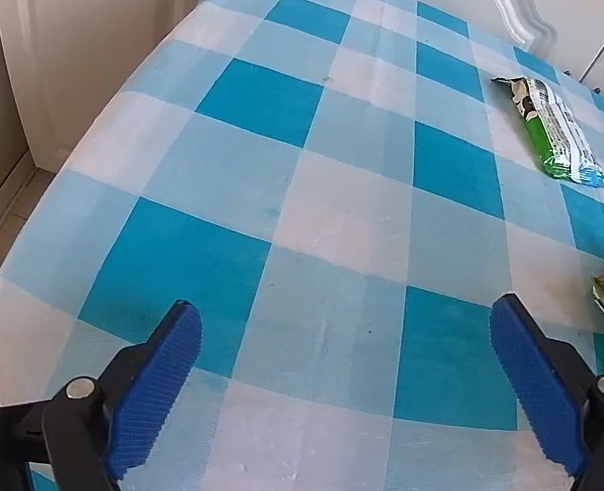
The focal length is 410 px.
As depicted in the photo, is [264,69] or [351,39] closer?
[264,69]

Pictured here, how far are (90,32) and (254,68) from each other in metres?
0.377

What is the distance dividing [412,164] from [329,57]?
0.095 m

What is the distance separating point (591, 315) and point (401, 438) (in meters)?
0.134

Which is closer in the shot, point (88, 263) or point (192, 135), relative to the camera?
point (88, 263)

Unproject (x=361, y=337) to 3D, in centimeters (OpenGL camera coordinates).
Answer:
(2.1, -3.4, -14.6)

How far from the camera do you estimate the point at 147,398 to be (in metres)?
0.083

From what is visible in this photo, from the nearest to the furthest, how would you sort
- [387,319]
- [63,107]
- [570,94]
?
[387,319], [570,94], [63,107]

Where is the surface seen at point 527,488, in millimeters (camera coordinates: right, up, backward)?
(85, -102, -123)

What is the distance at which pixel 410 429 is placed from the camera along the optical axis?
131 millimetres

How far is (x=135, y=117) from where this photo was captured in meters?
0.175

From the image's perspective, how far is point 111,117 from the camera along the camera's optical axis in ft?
0.567

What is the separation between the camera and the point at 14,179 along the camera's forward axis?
725 mm

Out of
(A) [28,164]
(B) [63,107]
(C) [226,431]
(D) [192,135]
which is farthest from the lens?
(A) [28,164]

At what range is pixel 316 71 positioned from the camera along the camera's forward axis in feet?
0.744

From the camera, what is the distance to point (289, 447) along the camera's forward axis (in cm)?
12.0

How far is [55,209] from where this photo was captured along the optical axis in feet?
0.463

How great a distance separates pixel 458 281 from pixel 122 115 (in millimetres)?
173

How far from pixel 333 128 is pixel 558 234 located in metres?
0.146

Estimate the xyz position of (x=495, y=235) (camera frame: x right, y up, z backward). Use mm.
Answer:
(98, 3, -191)

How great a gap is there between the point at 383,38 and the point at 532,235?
0.599 feet

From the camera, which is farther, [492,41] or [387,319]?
[492,41]

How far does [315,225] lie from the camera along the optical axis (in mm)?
168
